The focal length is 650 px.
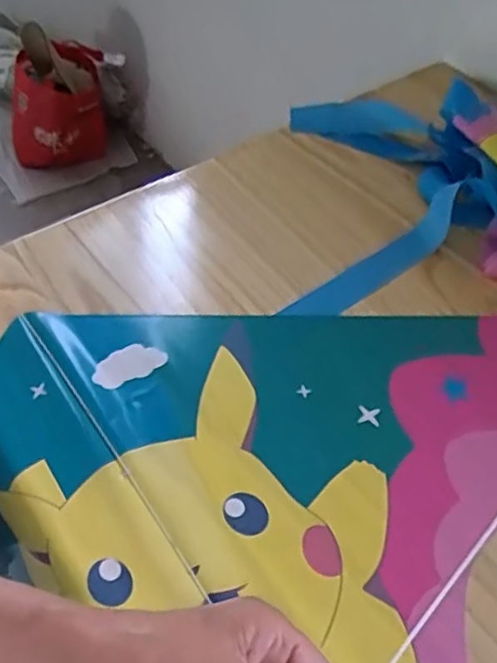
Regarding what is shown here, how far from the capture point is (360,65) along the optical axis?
167.2 cm

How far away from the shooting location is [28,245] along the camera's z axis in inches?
27.75

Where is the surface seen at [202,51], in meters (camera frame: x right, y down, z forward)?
(-0.111, -0.625, 1.544)

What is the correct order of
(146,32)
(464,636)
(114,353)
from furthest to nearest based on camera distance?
(146,32) → (114,353) → (464,636)

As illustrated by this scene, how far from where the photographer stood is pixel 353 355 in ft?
2.07

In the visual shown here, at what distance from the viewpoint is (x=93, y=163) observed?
165.7cm

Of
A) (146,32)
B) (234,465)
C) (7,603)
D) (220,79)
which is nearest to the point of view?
(7,603)

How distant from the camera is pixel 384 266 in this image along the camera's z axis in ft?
2.31

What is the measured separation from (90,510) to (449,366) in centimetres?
35.0

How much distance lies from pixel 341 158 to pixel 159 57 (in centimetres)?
89.2

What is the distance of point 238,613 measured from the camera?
0.987ft

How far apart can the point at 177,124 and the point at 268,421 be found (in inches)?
49.65

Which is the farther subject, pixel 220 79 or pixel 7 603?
pixel 220 79

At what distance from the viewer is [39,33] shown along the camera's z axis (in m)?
1.40

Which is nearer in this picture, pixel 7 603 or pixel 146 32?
pixel 7 603

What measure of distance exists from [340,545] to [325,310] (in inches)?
9.52

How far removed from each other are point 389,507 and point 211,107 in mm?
1344

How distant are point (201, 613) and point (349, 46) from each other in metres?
1.56

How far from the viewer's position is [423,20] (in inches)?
62.55

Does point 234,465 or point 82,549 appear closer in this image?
point 82,549

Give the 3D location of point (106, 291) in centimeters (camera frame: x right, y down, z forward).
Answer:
(-15.6, -4.3, 70.9)

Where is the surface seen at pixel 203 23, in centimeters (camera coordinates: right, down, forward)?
(-10.7, -67.3, 152.2)

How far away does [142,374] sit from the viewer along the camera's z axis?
595 millimetres
